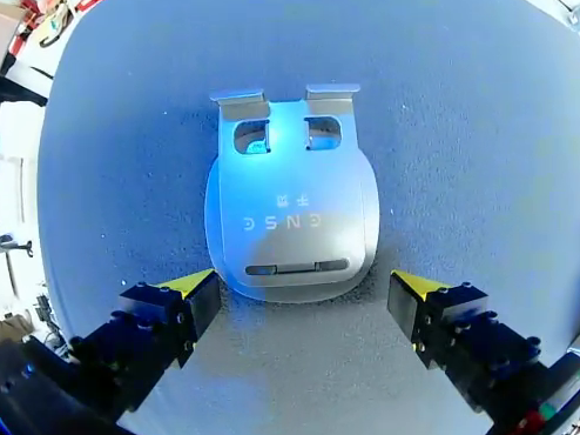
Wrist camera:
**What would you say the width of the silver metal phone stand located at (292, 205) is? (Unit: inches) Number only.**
3.3

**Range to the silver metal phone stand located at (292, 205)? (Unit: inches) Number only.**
3.9

